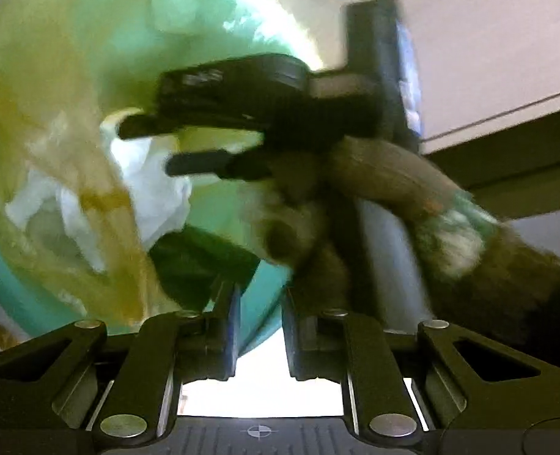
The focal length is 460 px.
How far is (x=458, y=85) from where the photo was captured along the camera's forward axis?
367mm

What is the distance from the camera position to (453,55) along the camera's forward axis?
1.113ft

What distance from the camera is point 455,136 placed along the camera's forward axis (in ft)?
1.39

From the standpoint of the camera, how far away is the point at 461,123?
0.41 metres

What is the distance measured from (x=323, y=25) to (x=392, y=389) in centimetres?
34.4

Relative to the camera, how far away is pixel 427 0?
30.0 centimetres

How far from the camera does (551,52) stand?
0.980ft

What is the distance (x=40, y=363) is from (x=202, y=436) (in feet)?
0.12

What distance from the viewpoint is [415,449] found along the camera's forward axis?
0.06 m

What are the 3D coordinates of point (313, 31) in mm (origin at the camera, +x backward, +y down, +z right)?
(-364, -166, 30)

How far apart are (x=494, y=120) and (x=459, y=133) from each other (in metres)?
0.04

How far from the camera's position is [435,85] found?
1.230 feet

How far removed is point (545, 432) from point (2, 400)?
3.29 inches

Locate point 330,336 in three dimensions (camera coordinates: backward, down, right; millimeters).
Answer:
(-100, 24, 11)

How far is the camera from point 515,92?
351 millimetres

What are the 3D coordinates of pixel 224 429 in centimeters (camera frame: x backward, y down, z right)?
(-6.3, 3.0, -0.8)

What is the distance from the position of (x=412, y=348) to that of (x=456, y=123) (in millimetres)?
368
